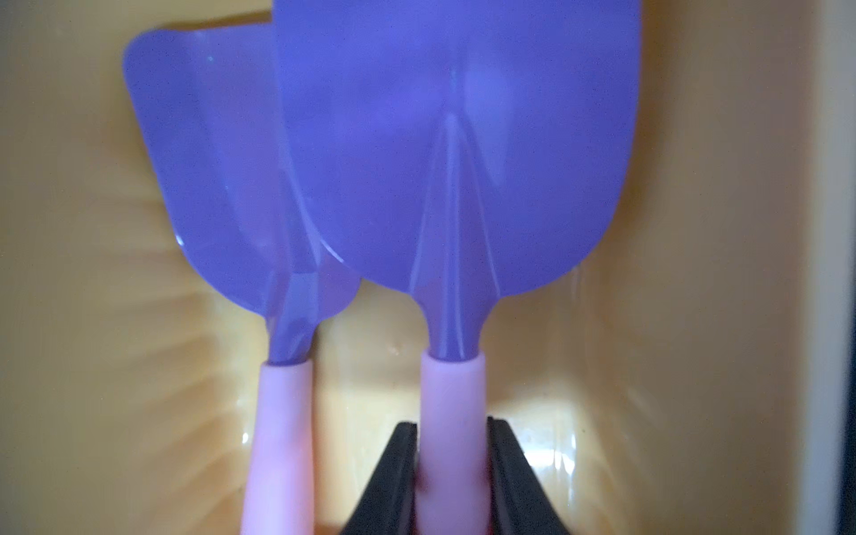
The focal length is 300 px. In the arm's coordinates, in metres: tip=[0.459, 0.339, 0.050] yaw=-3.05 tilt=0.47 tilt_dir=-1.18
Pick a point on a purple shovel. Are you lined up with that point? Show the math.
Purple shovel: pixel (454, 162)
Spot straight below the gripper: (455, 442)
Error right in the image ≈ 0.001 m
Error up in the image ≈ 0.075 m
Image right, in the arm's axes = (cos(yaw), sin(yaw)) = (cos(-3.05), sin(-3.05)) = (-0.996, -0.091)
Image up, in the arm's axes = (-sin(yaw), cos(yaw)) = (0.091, -0.996)
Move = error right × image right + error up × image up = 0.001 × (-0.996, -0.091) + 0.075 × (0.091, -0.996) = (0.006, -0.075) m
Goal = tip + move = (0.459, 0.339) + (0.006, -0.075) = (0.465, 0.264) m
Length of the move = √(0.006² + (-0.075)²) = 0.075 m
Lined up (within 0.02 m)? 0.075 ≥ 0.02, so no
